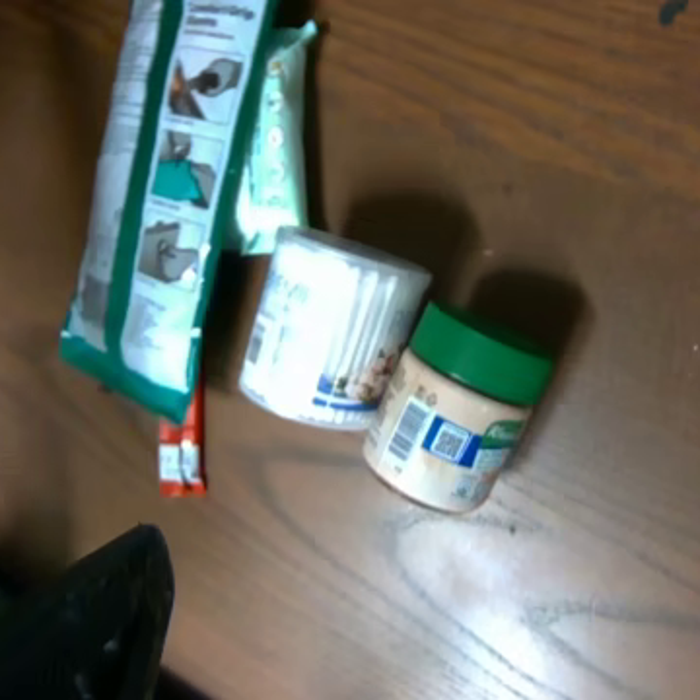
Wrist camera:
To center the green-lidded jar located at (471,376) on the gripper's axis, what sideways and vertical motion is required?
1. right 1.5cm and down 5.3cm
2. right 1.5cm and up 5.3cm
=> 1
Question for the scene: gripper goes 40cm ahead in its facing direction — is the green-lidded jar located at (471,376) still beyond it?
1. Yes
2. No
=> 2
